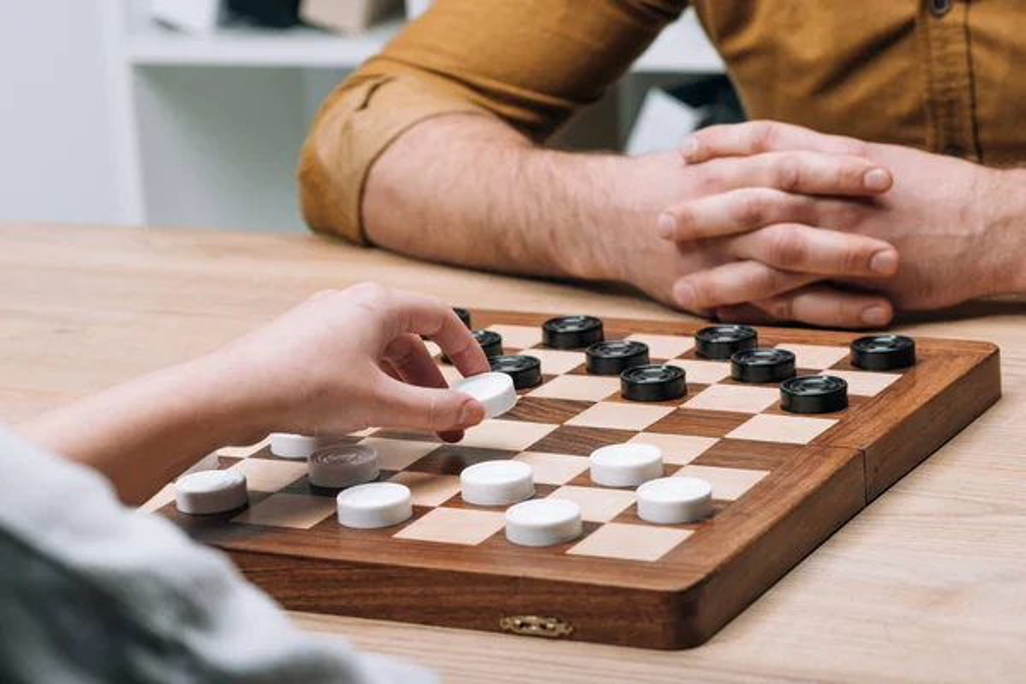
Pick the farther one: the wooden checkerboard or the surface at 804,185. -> The surface at 804,185
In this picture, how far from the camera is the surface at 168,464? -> Approximately 988 mm
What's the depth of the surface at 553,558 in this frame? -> Approximately 929 mm
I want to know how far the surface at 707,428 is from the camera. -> Approximately 1086 mm
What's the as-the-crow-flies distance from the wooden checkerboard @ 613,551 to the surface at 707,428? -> Approximately 164 mm
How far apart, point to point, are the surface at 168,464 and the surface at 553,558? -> Approximately 177 mm
